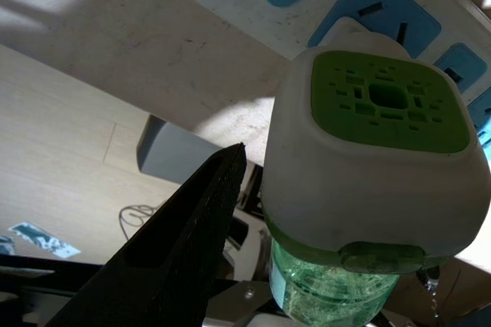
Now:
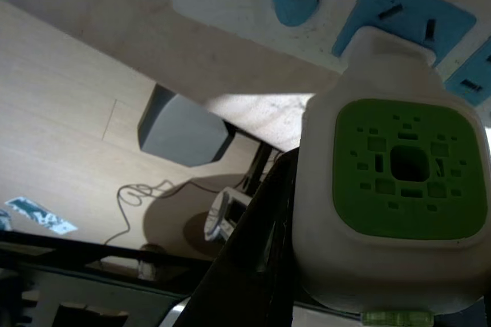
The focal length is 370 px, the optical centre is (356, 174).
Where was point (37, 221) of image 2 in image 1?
[41, 246]
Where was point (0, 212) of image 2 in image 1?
[3, 238]
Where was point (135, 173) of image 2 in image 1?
[136, 194]
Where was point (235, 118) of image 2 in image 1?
[217, 138]
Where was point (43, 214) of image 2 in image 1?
[46, 239]
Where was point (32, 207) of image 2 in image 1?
[35, 232]
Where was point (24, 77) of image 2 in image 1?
[26, 105]
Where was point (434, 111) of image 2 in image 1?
moved
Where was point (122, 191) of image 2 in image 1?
[124, 213]
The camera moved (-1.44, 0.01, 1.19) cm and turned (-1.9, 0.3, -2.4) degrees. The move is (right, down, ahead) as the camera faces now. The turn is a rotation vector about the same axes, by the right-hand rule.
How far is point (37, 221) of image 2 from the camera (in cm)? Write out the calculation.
Match in image 1: (41, 246)
Lens distortion: too large to triangulate
Depth ≈ 147.8 cm
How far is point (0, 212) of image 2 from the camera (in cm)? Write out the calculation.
Match in image 1: (3, 238)
Lens distortion: too large to triangulate
Depth ≈ 142.6 cm
